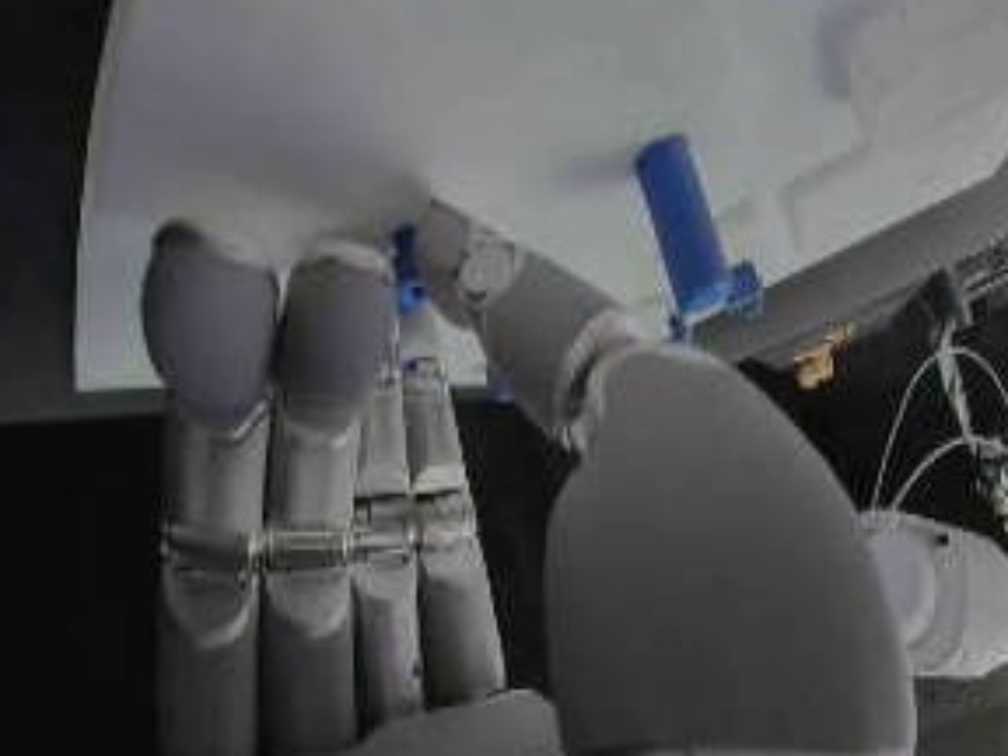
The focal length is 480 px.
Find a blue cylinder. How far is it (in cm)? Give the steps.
Position in the image: (691, 253)
Opposite edges: (654, 144), (711, 310)
Size in the image = sqrt((711 - 654)^2 + (310 - 144)^2) = 176 px
Actual size: about 3.9 cm
Depth = focal length * actual size / size in the image = 480 * 3.9 / 176 = 10.6 cm
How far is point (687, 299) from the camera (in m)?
0.11
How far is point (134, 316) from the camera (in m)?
0.12
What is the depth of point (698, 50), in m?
0.10
